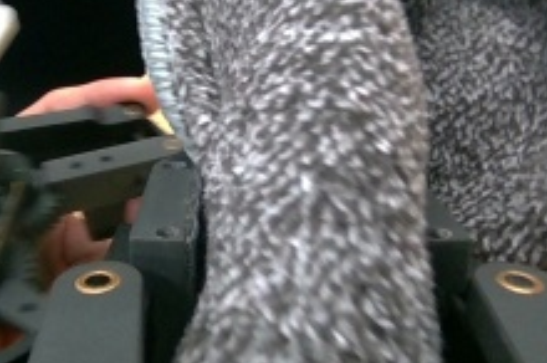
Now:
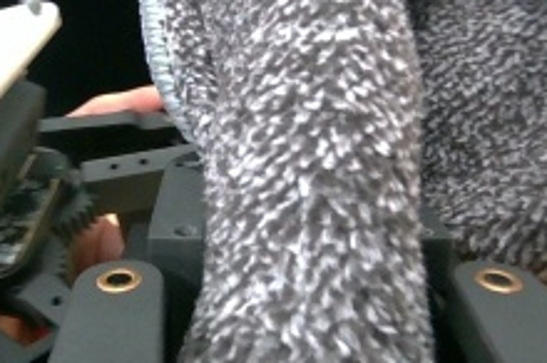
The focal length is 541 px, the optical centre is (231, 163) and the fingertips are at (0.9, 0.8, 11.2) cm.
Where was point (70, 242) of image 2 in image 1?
[36, 244]
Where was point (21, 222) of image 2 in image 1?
out of view
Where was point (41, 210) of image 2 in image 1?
[4, 215]
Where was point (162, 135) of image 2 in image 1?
[124, 130]
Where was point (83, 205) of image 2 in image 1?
[47, 206]
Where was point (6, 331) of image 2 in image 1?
out of view
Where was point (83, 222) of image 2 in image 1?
[47, 223]
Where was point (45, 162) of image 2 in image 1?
[5, 166]
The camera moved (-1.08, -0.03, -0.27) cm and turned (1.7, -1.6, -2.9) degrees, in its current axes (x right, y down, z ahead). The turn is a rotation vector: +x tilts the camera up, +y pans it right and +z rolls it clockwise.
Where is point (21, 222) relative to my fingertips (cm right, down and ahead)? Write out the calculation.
In image 1: out of view, so can't triangulate
Depth ≈ 15.8 cm
Right of the camera = (x - centre x) × depth / focal length = (21 - 231) × 15.8 / 541 = -6.1 cm
Down from the camera = (y - centre y) × depth / focal length = (222 - 163) × 15.8 / 541 = 1.7 cm
Offset = (right, down, depth) - fingertips = (-6.1, 1.7, 15.8) - (0.9, 0.8, 11.2) = (-7.0, 0.9, 4.6) cm
Would closing now pinch that exact spot? no
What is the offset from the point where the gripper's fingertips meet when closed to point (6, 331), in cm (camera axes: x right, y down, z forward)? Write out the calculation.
In image 1: out of view, so can't triangulate
Depth ≈ 15.7 cm
Right of the camera = (x - centre x) × depth / focal length = (6 - 231) × 15.7 / 541 = -6.5 cm
Down from the camera = (y - centre y) × depth / focal length = (331 - 163) × 15.7 / 541 = 4.9 cm
Offset = (right, down, depth) - fingertips = (-6.5, 4.9, 15.7) - (0.9, 0.8, 11.2) = (-7.4, 4.1, 4.5) cm
Would closing now pinch that exact spot? no
